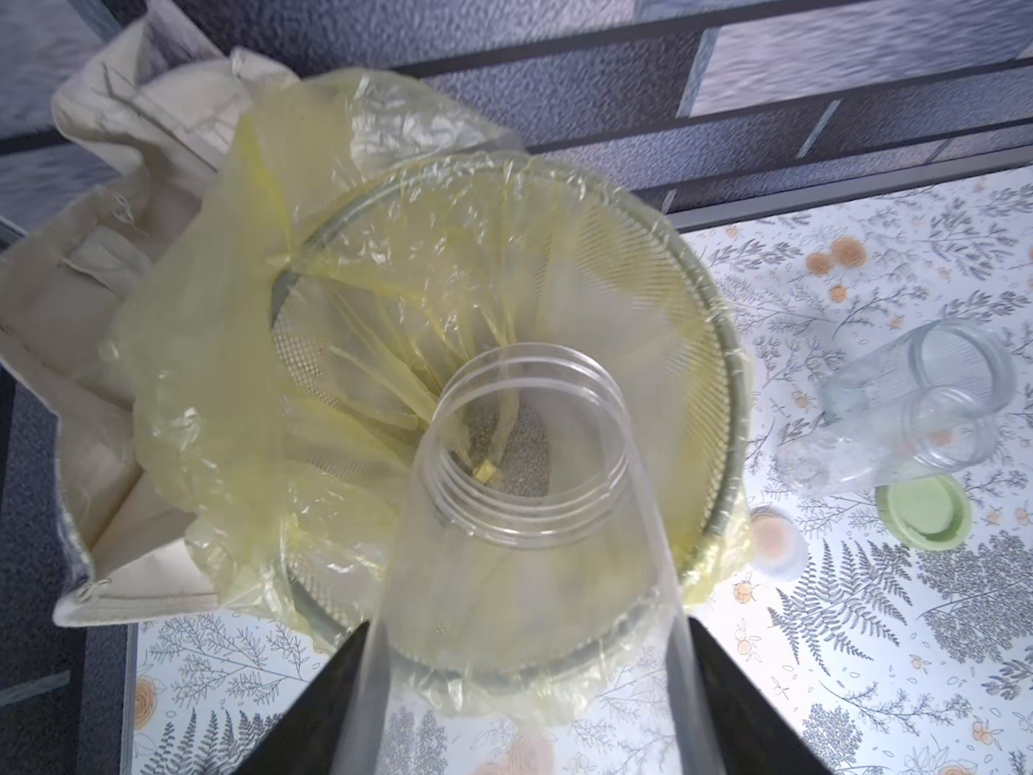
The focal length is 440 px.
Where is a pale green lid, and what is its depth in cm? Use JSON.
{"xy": [923, 507], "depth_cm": 43.3}
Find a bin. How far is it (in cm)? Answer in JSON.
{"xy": [720, 337], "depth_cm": 20.5}
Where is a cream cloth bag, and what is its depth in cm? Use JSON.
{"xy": [58, 337], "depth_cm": 24.3}
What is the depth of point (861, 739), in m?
0.387
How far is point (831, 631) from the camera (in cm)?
41.1
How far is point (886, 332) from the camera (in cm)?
49.2
